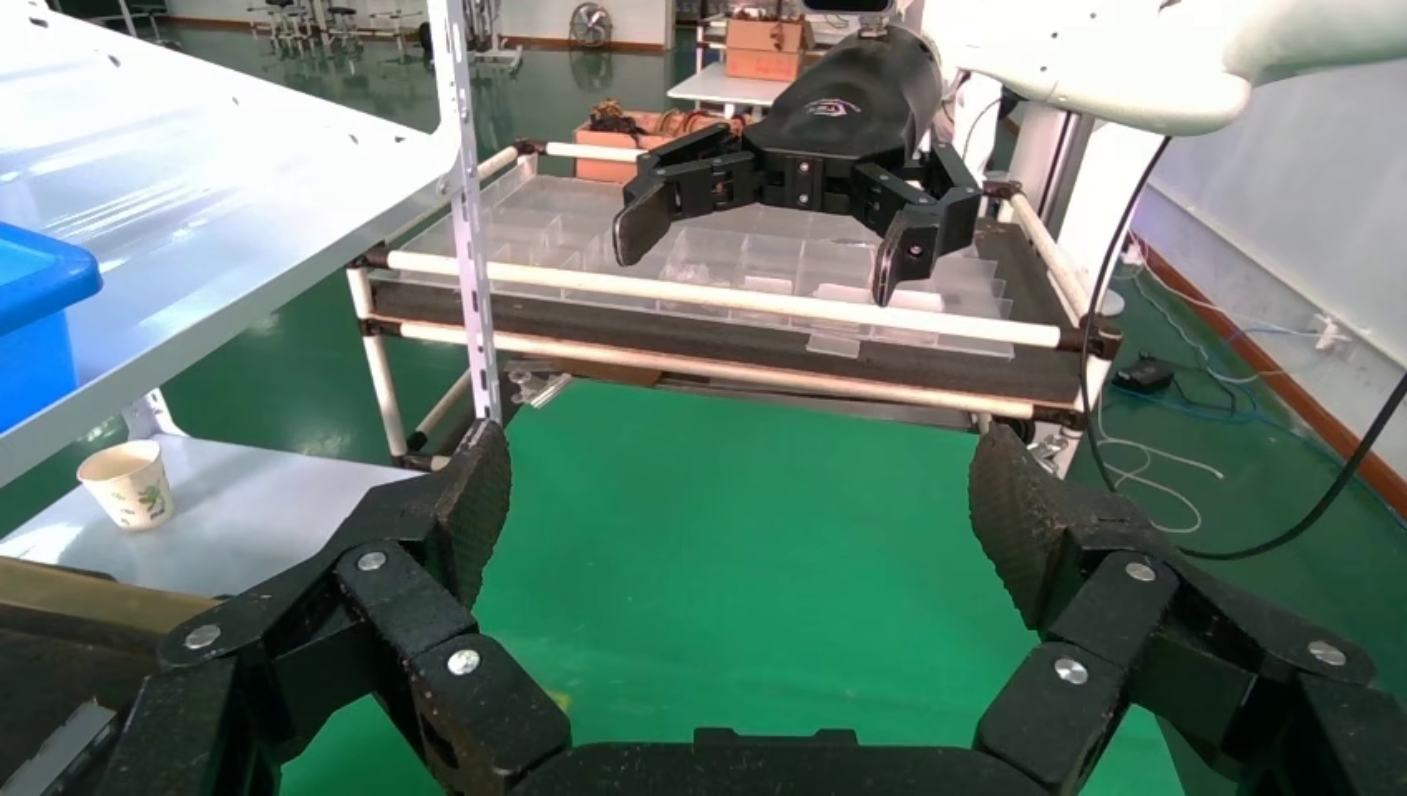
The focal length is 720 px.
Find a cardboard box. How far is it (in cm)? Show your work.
Location: (769, 45)
Edge pixels: (727, 50), (805, 50)
Size in pixels = 805 - 727 = 78 px
Physical size ≈ 38.3 cm
Distance from the camera = focal length × physical size / size in pixels = 720 × 38.3 / 78 = 353.5 cm
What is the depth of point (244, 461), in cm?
92.0
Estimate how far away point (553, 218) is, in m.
1.353
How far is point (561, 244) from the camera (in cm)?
125.0
